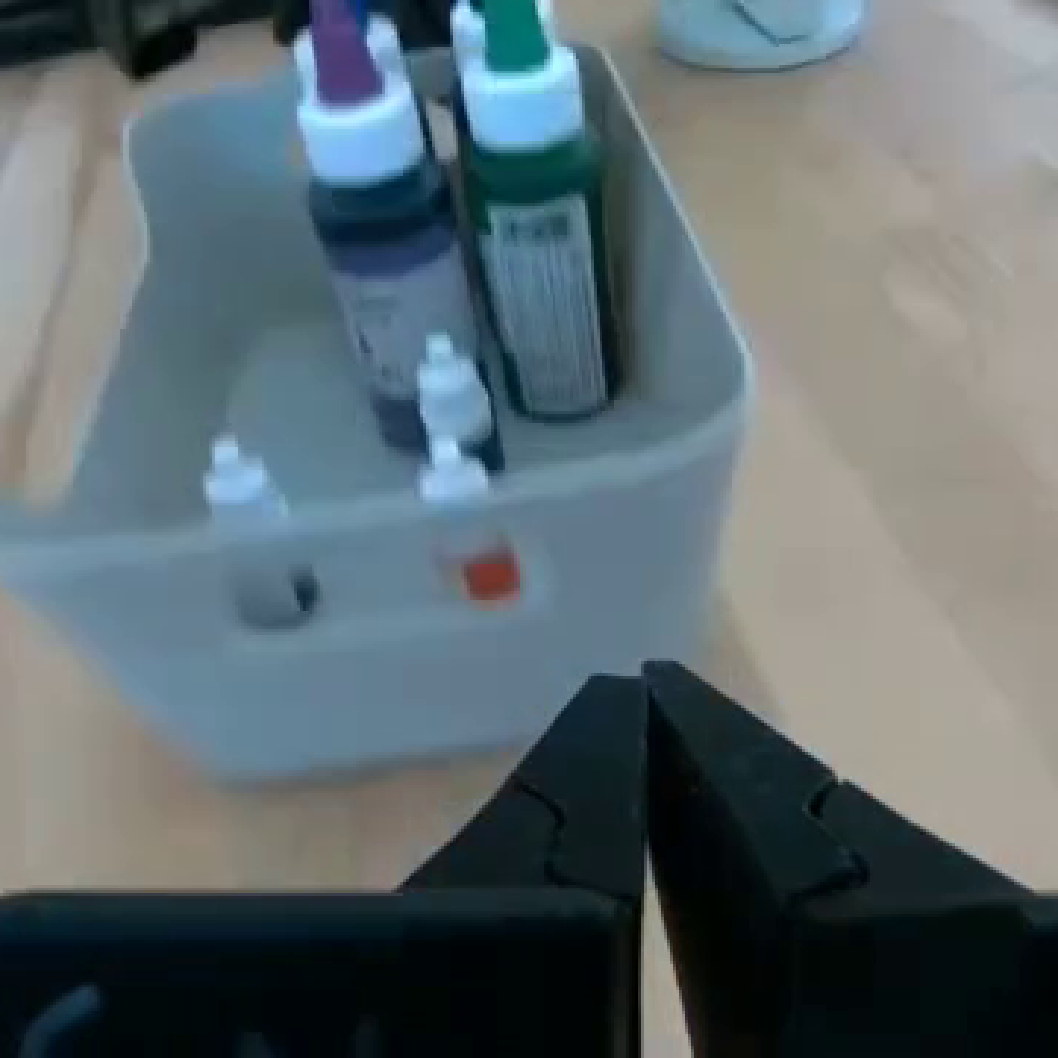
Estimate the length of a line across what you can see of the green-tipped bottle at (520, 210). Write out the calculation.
Actual span ~ 3.0 cm
Endpoints: (476, 215), (601, 203)
Span in the image = sqrt((601 - 476)**2 + (215 - 203)**2) = 126 px
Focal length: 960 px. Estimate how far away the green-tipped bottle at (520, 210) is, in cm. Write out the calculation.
Distance = focal length * actual span / span in the image = 960 * 3.0 / 126 = 22.9 cm
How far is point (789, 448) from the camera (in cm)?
26.7
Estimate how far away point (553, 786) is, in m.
0.074
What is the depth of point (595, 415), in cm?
27.0
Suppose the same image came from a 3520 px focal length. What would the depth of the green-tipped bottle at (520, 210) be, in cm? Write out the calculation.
Distance = focal length * actual span / span in the image = 3520 * 3.0 / 126 = 83.8 cm
